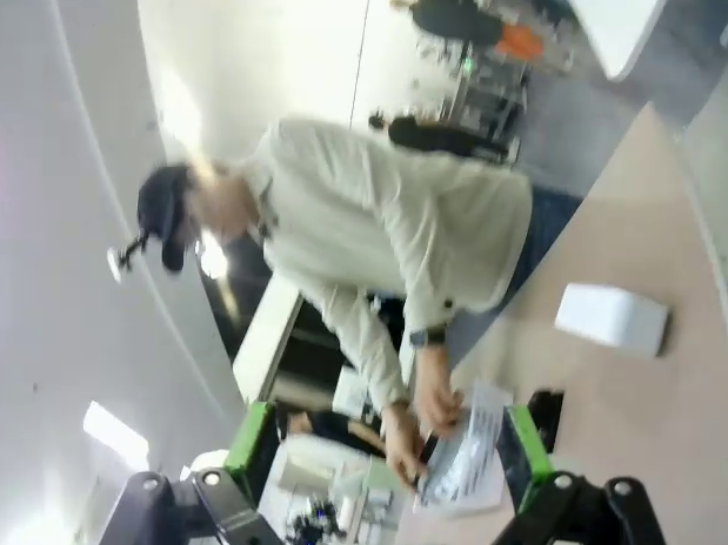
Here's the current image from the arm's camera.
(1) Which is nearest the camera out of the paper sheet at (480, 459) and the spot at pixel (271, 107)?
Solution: the paper sheet at (480, 459)
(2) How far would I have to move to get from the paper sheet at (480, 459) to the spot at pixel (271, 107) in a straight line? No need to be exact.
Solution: 3.8 m
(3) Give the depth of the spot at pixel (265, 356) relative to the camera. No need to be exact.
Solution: 5.1 m
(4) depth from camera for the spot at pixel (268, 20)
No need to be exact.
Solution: 3.1 m
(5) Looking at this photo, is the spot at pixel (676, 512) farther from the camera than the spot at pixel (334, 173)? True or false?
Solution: false
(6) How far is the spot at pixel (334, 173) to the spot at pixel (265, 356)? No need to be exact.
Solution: 4.6 m
